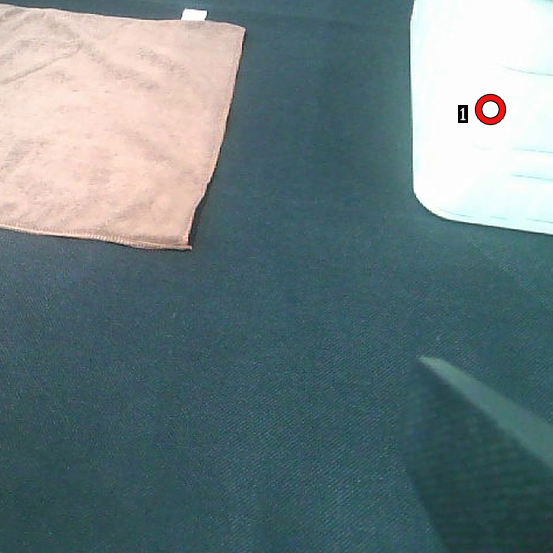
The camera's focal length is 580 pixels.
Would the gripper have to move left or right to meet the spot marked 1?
right

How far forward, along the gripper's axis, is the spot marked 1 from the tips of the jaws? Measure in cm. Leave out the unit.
27.3

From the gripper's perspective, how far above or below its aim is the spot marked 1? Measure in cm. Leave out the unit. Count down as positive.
-2.4

